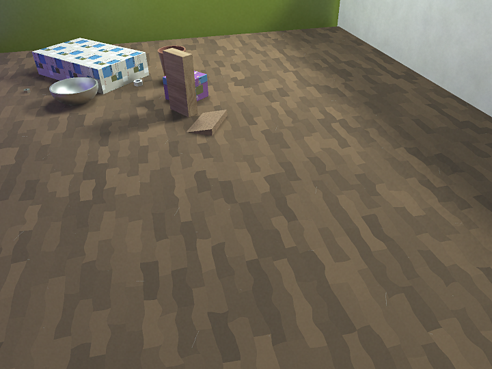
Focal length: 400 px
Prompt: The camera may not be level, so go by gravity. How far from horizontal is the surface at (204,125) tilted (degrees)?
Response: 14

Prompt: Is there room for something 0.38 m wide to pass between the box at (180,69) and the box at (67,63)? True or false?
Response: False

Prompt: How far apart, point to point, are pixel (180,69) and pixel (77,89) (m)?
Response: 0.30

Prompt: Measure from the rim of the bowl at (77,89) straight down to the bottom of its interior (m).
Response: 0.04

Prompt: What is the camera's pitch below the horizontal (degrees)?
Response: 35

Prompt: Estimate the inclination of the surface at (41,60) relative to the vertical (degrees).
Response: 0

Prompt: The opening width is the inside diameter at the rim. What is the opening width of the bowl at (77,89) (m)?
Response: 0.09

